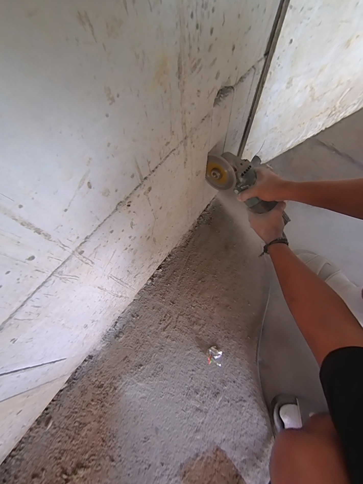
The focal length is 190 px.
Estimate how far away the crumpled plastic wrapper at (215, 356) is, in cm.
51.7
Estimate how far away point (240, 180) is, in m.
0.454
